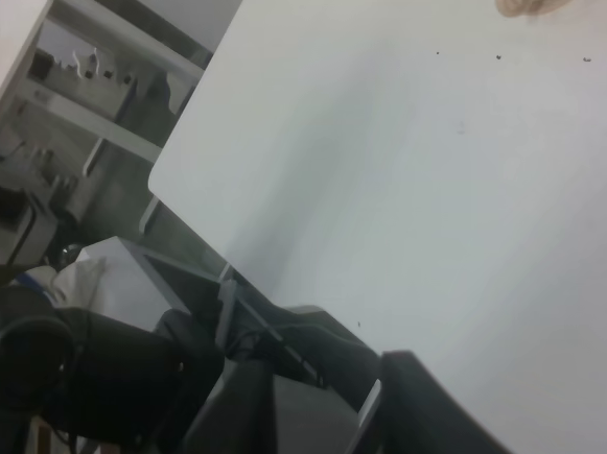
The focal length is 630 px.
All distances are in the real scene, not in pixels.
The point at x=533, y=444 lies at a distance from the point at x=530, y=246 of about 11.6 cm.
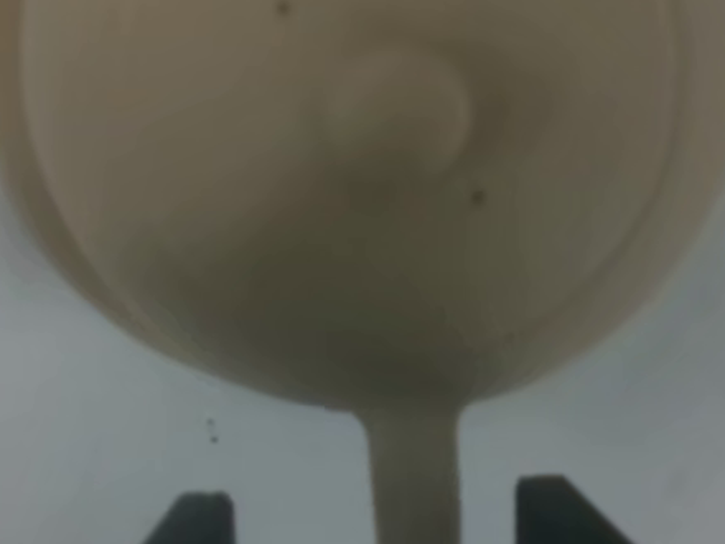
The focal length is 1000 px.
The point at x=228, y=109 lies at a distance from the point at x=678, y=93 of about 7.3 cm.
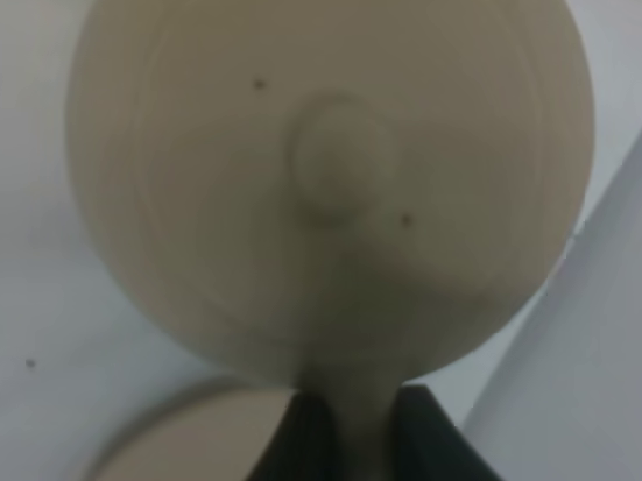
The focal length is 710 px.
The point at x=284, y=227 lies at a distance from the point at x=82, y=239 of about 10.2 cm.
